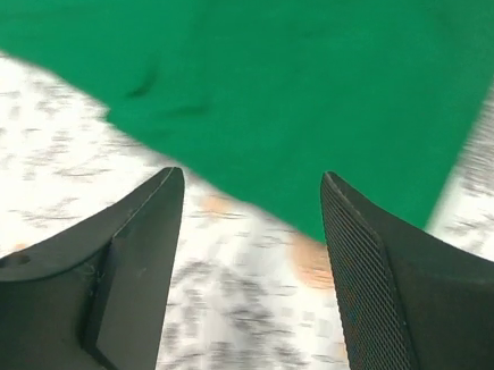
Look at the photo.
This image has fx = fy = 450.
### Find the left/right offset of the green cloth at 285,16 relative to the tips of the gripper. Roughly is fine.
right by 2 centimeters

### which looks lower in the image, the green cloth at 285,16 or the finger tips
the finger tips

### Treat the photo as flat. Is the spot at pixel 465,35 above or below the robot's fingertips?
above

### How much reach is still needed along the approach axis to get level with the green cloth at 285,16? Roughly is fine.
15 centimeters

